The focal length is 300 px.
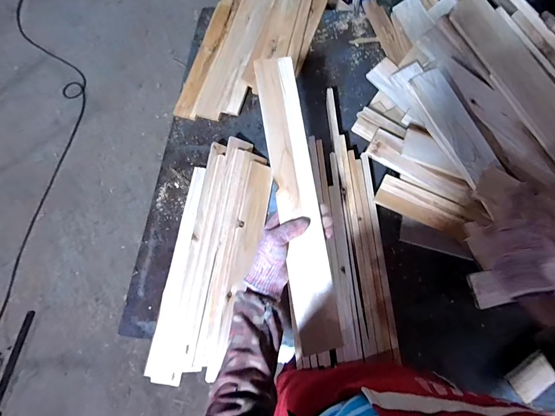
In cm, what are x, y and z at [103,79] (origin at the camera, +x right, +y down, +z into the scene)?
(-97.4, -72.5, 169.1)

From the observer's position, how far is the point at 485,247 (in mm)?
492

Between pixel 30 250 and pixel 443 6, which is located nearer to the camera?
pixel 443 6

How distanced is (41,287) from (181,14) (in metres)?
1.645

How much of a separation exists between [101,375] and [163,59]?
63.69 inches

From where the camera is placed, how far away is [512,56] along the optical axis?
55.9cm

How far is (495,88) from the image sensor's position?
0.581m

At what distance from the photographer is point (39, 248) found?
1.545 metres

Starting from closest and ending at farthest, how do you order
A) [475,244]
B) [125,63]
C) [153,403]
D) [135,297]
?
[475,244], [135,297], [153,403], [125,63]

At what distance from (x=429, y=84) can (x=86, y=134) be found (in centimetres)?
171.1

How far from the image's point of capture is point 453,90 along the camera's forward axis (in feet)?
1.946

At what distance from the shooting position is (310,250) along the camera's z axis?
1.598 feet

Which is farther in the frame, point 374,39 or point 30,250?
point 30,250

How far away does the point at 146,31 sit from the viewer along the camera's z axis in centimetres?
170.2

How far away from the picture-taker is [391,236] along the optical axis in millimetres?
700

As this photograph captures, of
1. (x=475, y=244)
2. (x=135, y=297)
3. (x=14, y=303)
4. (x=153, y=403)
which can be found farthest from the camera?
(x=14, y=303)

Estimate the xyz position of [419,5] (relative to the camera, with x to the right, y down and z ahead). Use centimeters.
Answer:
(37.9, -53.9, 74.8)

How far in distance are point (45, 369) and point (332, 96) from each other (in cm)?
166.1

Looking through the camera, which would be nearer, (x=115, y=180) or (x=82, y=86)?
(x=115, y=180)

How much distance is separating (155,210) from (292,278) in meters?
0.487

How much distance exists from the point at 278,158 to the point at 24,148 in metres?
1.787

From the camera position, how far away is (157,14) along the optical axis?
1.757 meters

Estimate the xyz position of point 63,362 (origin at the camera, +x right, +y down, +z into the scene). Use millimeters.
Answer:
(-959, 693, 1407)
